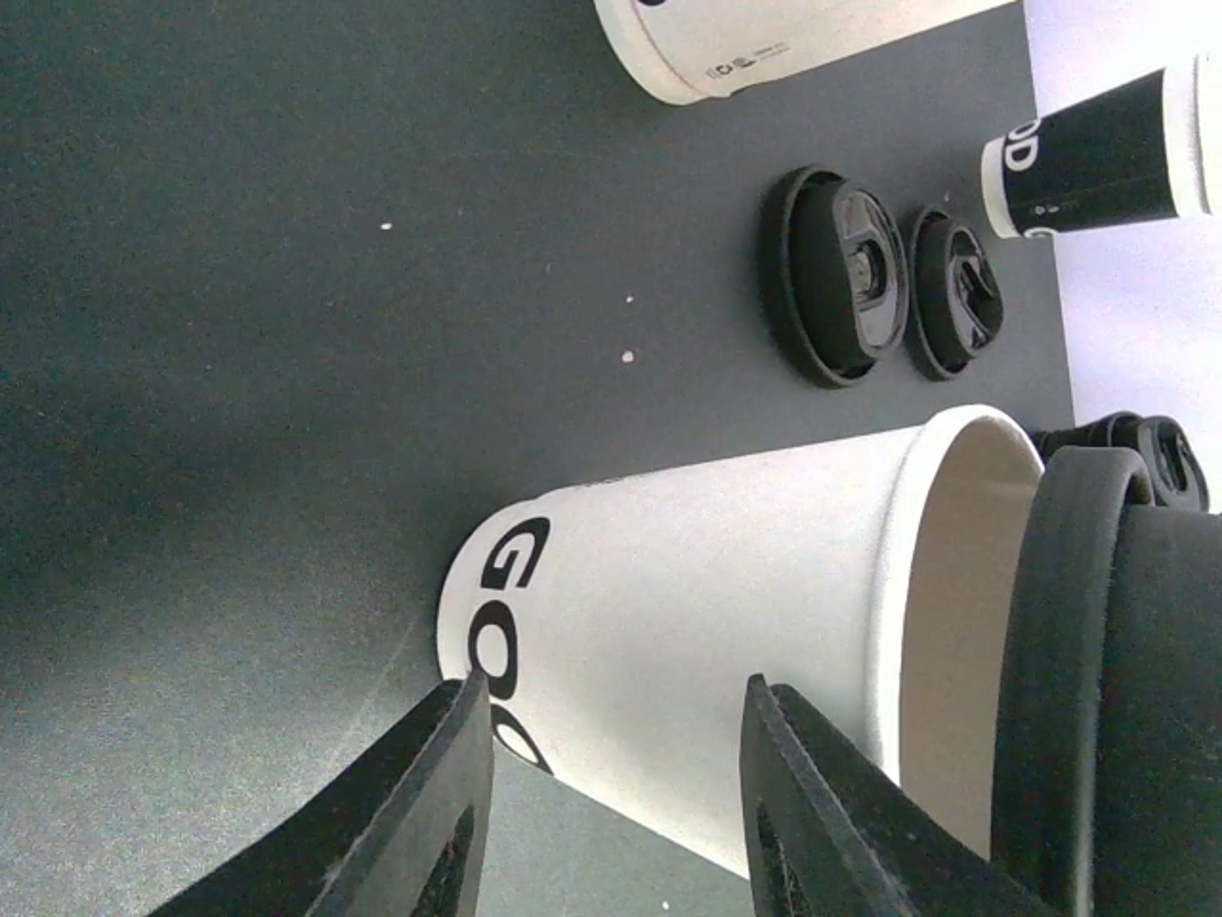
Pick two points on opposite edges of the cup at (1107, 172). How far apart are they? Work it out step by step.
Real size ≈ 7.1 cm
Edges: (1097, 96), (1115, 224)
Size in pixels = √((1115 - 1097)² + (224 - 96)²) = 129 px
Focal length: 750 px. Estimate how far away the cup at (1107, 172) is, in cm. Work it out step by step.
Distance = focal length · real size / size in pixels = 750 · 7.1 / 129 = 41.3 cm
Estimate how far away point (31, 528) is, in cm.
11.8
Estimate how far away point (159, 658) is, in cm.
13.0
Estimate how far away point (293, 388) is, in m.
0.149
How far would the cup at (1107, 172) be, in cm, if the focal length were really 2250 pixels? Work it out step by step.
Distance = focal length · real size / size in pixels = 2250 · 7.1 / 129 = 123.8 cm
